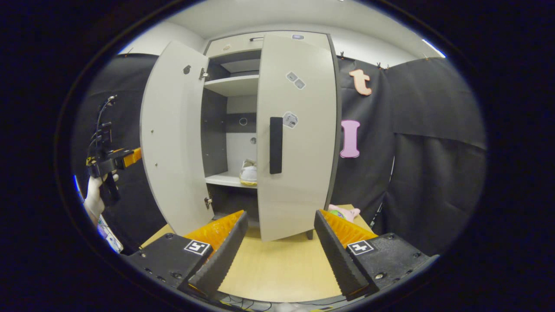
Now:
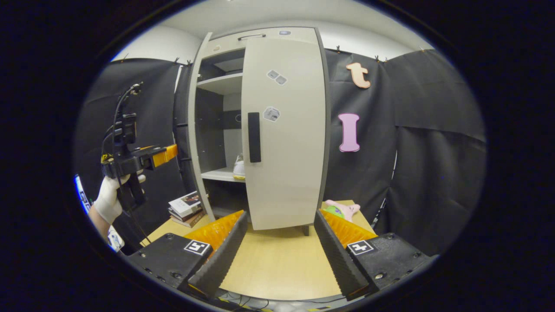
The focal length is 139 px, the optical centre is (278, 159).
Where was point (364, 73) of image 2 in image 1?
[366, 80]
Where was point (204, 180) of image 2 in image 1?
[207, 185]
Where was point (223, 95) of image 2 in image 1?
[226, 97]
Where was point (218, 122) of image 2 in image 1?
[221, 125]
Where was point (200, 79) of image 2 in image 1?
[207, 79]
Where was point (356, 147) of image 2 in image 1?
[356, 153]
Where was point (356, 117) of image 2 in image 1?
[357, 123]
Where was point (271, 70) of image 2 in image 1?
[290, 73]
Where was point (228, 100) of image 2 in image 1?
[232, 102]
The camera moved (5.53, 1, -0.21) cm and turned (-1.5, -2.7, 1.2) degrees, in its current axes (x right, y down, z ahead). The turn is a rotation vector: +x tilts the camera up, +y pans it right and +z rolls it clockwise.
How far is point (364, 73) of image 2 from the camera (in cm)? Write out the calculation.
In image 1: (366, 80)
Lens distortion: too large to triangulate
Estimated depth ≈ 71.7 cm
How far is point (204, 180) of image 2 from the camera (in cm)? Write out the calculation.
In image 1: (207, 185)
Lens distortion: too large to triangulate
Estimated depth ≈ 54.6 cm
